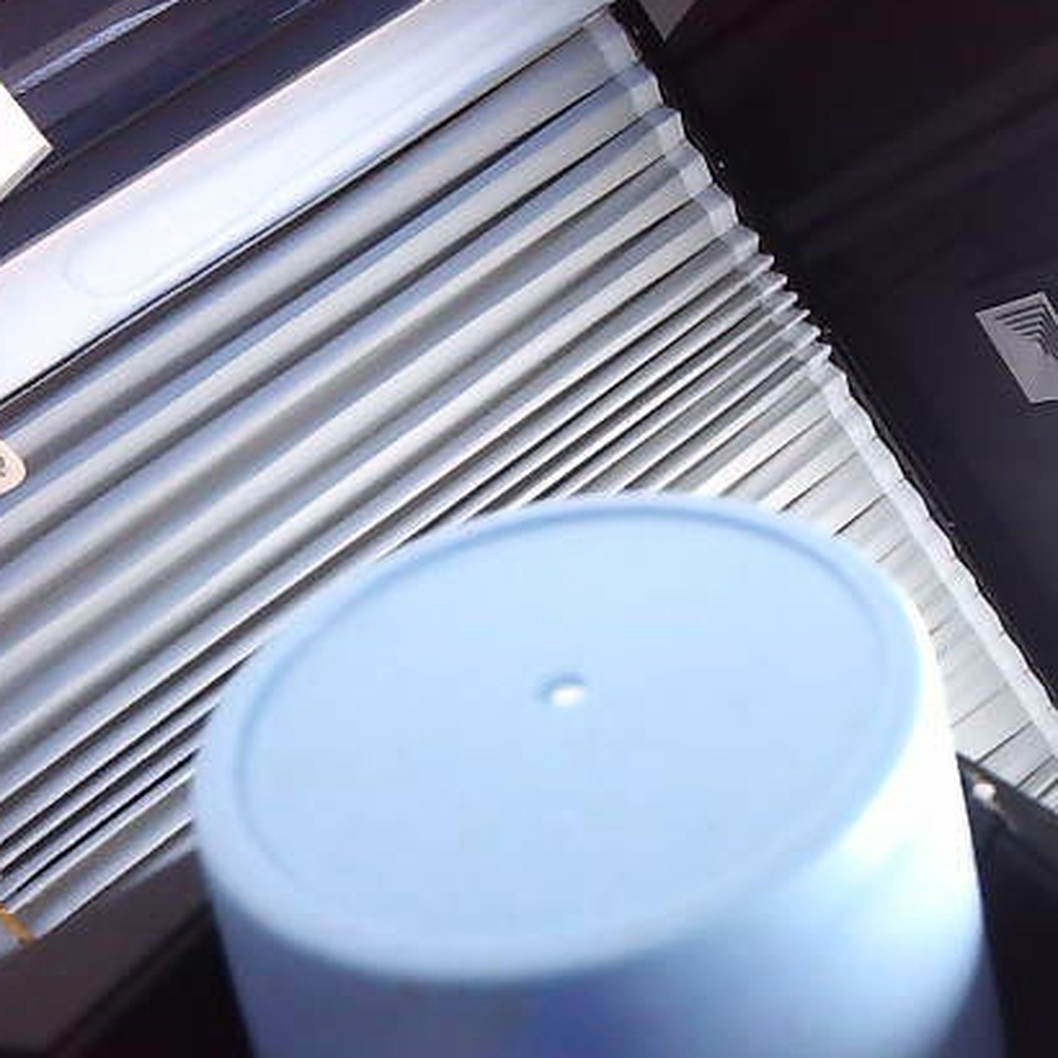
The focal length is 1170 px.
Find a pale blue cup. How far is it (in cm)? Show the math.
Pixel: (574, 772)
Opposite edges: (197, 838), (971, 838)
Apparent size = 971 - 197 = 774 px
True size ≈ 6.2 cm
Distance from the camera = focal length × true size / apparent size = 1170 × 6.2 / 774 = 9.4 cm
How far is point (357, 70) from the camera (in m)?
2.051
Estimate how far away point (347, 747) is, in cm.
9.3
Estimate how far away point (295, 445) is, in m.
2.158
